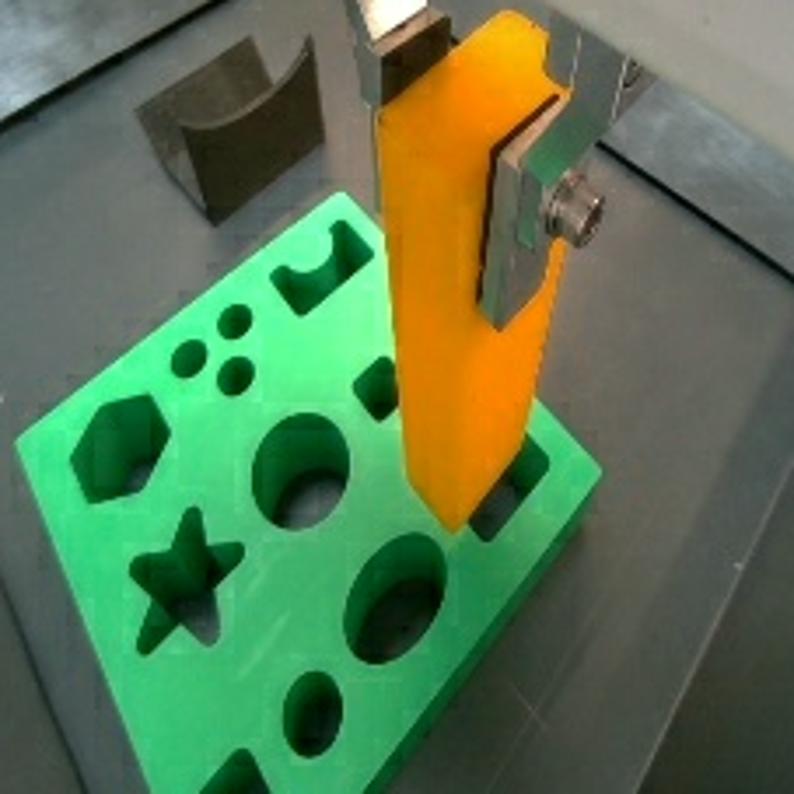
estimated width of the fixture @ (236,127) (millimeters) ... 142
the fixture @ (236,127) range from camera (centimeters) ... 42.1
